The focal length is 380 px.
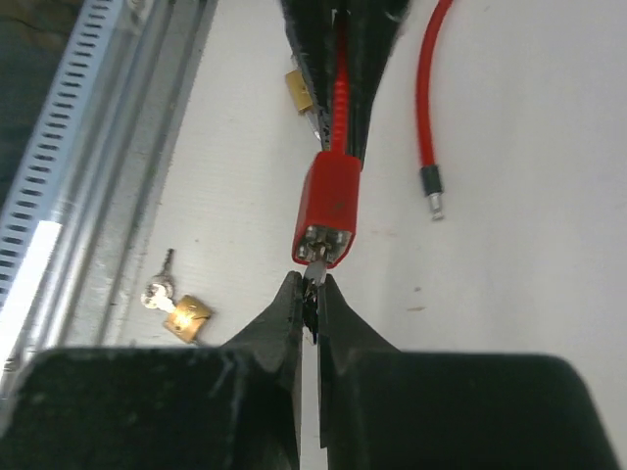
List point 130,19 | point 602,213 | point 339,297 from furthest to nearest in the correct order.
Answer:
point 130,19
point 602,213
point 339,297

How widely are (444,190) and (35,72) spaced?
0.399 m

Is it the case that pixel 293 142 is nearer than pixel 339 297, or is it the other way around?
pixel 339 297

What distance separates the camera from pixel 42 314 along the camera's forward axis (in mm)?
307

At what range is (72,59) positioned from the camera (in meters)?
0.360

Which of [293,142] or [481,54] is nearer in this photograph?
[293,142]

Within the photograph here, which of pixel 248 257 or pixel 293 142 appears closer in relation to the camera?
pixel 248 257

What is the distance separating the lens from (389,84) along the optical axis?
36.5 centimetres

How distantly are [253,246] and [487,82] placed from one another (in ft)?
0.908

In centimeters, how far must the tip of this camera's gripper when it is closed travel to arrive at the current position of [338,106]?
7.1

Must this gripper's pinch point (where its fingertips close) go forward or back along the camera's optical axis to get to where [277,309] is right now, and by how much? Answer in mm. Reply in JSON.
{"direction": "back", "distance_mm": 46}

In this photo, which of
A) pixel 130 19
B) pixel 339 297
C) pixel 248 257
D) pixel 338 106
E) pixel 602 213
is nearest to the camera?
pixel 339 297

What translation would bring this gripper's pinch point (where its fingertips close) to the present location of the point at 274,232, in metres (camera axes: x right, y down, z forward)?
(-0.033, -0.022, 0.178)

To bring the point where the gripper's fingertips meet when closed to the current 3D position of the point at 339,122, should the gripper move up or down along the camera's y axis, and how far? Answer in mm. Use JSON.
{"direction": "up", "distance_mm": 62}

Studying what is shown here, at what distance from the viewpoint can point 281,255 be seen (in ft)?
1.061

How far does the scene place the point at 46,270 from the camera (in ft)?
1.032

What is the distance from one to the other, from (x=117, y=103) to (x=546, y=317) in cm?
42.8

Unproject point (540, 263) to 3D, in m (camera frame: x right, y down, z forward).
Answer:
(0.198, 0.023, 0.332)

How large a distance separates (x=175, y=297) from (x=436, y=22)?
14.03 inches

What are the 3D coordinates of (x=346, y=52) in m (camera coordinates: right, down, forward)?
(0.012, -0.071, 0.145)

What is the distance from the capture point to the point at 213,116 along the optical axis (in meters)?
0.350

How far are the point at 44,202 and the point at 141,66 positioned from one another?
0.154 metres

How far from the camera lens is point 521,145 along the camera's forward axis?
0.357 meters

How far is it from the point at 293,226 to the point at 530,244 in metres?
0.210

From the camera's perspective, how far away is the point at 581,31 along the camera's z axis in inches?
15.34

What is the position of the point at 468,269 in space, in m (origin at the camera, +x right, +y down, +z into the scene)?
(0.133, 0.028, 0.328)

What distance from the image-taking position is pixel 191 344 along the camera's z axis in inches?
11.94
